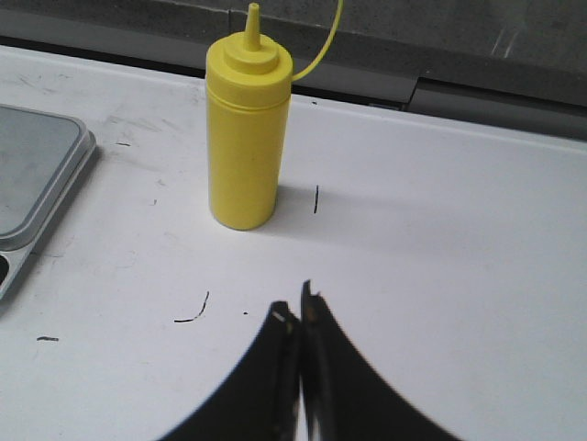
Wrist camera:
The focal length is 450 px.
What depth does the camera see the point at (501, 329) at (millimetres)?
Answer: 391 mm.
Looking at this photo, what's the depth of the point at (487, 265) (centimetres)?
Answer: 43.3 cm.
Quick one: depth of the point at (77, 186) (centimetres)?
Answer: 42.9 cm.
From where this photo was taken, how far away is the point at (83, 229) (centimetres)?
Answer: 40.0 cm.
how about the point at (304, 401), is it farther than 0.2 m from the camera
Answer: No.
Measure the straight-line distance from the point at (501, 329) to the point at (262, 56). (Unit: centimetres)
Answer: 29.9 cm.
